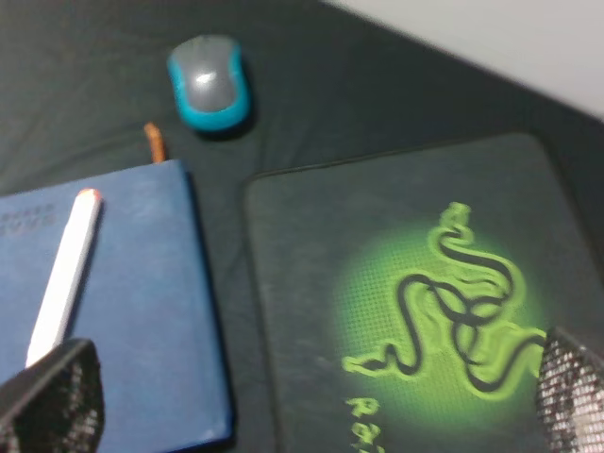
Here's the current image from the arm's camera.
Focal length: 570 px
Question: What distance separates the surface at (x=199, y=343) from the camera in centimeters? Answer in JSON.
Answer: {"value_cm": 39.3}

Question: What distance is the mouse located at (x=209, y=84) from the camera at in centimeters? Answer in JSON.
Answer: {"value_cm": 46.1}

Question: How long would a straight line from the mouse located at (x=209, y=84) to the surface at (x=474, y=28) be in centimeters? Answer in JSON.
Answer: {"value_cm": 22.0}

